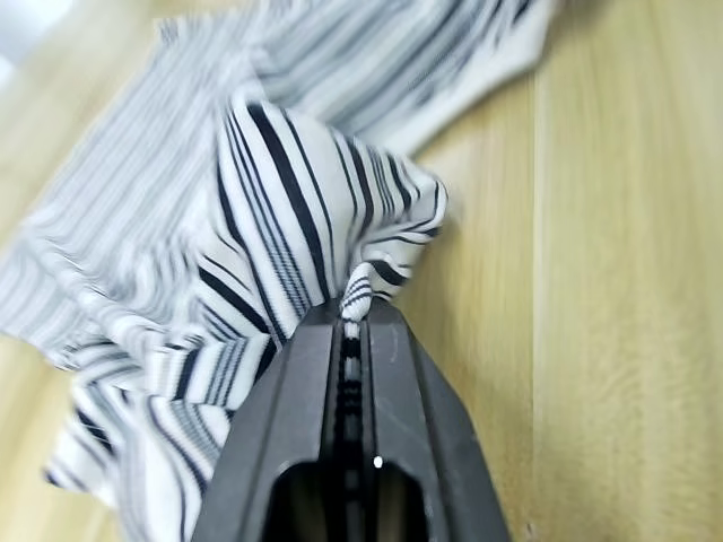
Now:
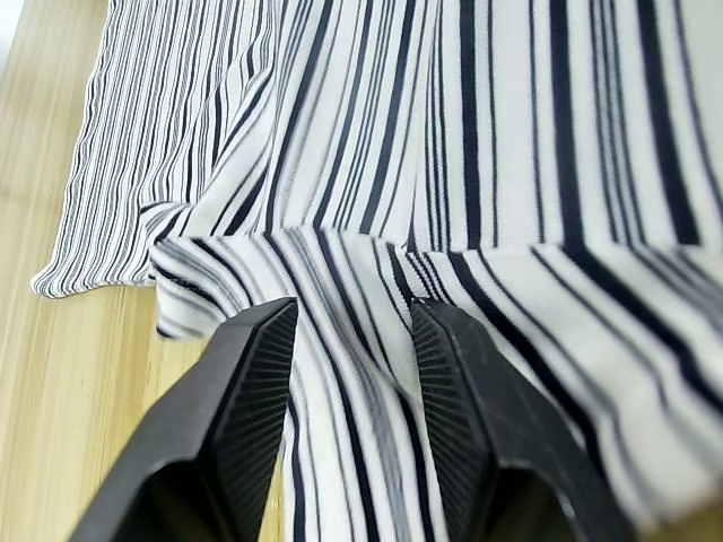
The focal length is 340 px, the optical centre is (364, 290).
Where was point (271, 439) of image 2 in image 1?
on the gripper
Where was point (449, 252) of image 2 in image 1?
moved
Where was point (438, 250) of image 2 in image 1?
moved
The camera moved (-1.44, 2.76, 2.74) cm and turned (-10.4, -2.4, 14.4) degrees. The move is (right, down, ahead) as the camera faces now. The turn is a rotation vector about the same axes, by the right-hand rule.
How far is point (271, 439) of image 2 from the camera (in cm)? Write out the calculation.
Match in image 1: it moves with the camera, so can't triangulate
Depth by eye ~ 7.5 cm
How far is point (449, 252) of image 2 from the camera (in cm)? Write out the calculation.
Match in image 1: it moved, so can't triangulate
Depth by eye ~ 10.1 cm
